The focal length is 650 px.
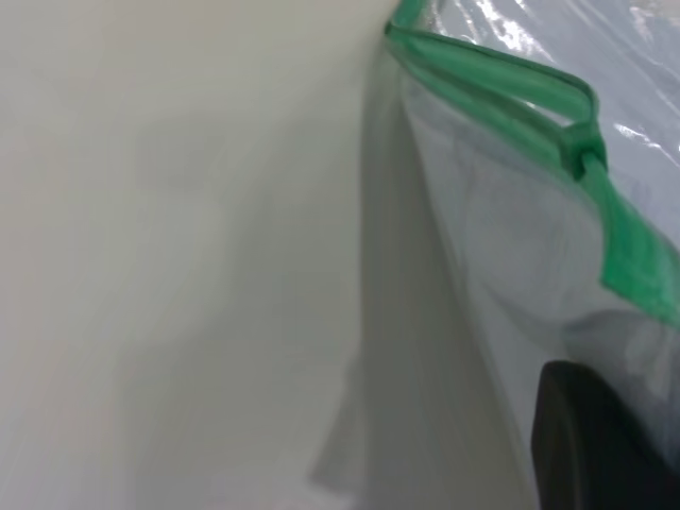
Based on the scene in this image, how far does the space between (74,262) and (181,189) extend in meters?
0.040

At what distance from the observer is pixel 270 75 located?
241 millimetres

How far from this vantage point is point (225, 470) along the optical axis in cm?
18.0

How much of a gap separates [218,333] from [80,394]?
4.1cm

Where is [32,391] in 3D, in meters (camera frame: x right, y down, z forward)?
(-0.086, 0.035, 0.180)

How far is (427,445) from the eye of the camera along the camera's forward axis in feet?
0.635

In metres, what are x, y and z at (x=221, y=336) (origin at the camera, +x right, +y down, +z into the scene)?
(-0.038, 0.022, 0.197)

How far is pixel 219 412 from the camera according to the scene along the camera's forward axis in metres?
0.187

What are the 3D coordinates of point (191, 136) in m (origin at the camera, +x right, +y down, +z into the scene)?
(-0.053, -0.043, 0.224)

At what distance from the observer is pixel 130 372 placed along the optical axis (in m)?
0.187

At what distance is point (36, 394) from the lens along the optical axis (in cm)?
18.0

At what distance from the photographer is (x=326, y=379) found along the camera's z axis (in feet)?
0.644

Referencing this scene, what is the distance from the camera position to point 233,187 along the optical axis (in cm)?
21.8

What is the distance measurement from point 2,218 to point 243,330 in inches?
3.15

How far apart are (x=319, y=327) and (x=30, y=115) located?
118 millimetres

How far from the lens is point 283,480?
7.12 inches

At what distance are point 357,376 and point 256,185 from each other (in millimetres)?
73

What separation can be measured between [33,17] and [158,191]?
8.3cm

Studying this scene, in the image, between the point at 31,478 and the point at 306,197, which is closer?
the point at 31,478
